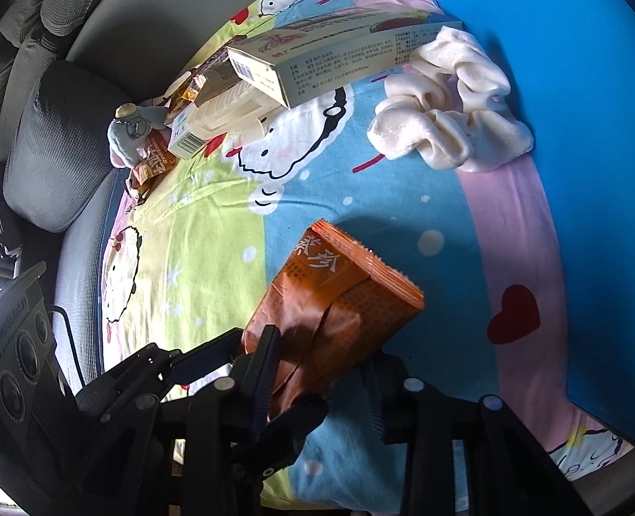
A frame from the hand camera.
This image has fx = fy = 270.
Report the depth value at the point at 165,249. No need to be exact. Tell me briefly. I'd estimate 24 cm.
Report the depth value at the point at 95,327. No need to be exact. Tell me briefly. I'd estimate 34 cm.
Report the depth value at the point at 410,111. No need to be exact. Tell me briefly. I'd estimate 10 cm.
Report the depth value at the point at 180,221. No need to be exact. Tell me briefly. I'd estimate 23 cm.
